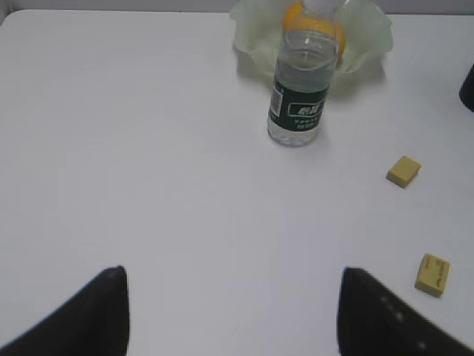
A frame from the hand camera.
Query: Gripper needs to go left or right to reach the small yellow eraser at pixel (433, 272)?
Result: Right.
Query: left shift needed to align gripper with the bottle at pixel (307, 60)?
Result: No.
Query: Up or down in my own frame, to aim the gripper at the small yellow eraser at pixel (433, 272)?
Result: Down.
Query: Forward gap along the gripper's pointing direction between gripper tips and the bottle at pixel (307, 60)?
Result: 33.3 cm.
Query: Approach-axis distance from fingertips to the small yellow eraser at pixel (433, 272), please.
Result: 22.9 cm.
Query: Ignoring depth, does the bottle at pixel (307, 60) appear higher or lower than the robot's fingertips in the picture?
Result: Higher.
